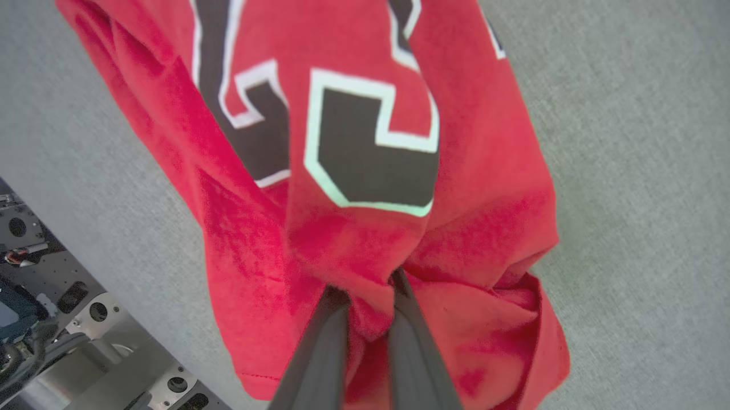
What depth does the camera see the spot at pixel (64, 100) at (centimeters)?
11.3 centimeters
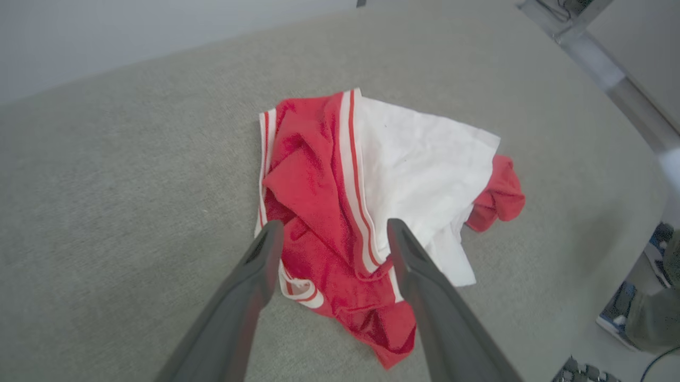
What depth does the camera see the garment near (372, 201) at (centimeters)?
18.7 centimeters
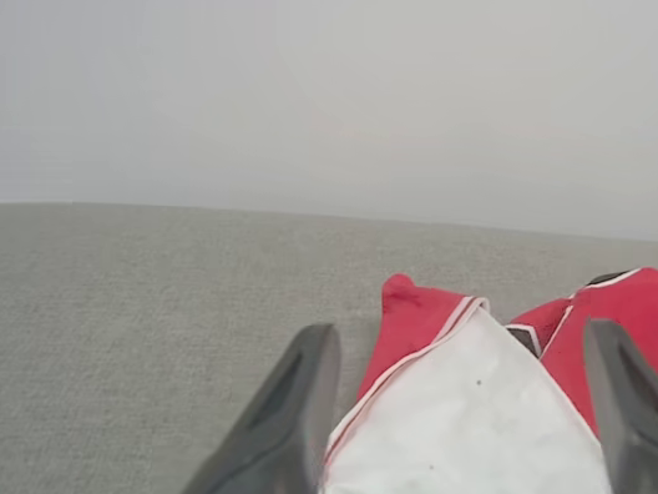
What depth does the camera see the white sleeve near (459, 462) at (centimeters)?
20.6 centimeters
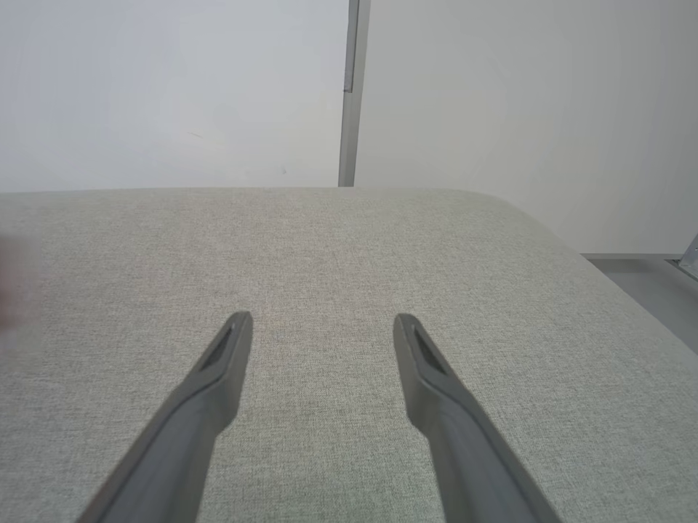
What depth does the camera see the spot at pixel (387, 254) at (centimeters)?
32.7 centimeters
